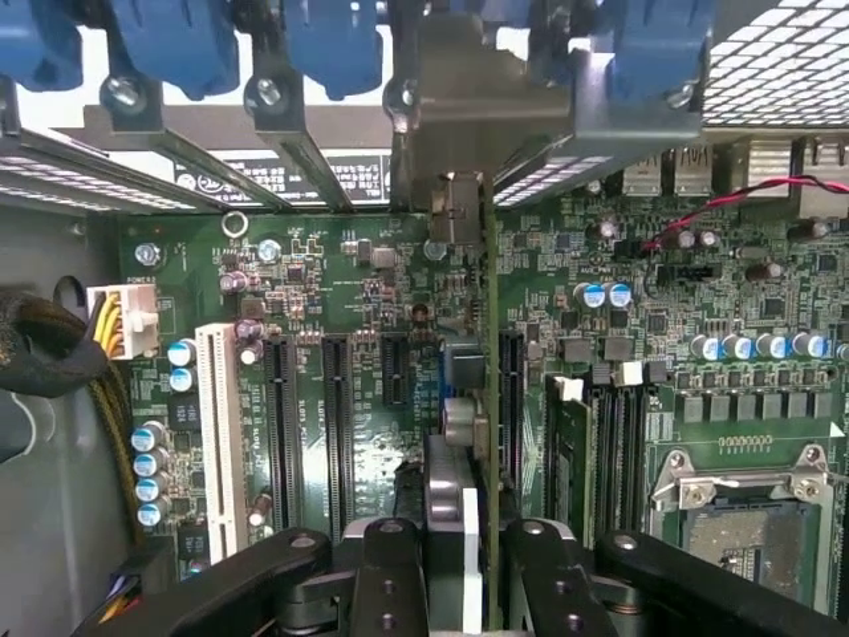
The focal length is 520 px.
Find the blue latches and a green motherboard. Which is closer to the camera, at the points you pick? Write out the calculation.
Blue latches: pixel (320, 45), depth ≈ 6.5 cm
Green motherboard: pixel (333, 279), depth ≈ 18.5 cm
Compare the depths: 6.5 < 18.5
Closer: blue latches
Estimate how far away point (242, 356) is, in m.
0.18
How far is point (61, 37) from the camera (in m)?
0.07
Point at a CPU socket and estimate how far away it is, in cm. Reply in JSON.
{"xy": [743, 524], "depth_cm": 20.4}
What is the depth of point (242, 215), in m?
0.18
